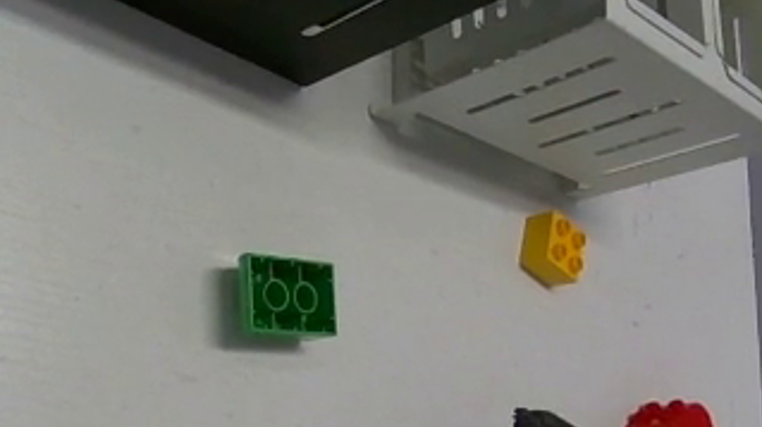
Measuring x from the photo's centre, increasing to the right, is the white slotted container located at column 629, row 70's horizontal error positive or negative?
Positive

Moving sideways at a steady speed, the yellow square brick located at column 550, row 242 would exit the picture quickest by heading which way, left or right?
Right

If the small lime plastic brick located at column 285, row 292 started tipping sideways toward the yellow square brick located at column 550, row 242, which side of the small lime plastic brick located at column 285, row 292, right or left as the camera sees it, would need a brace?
Right

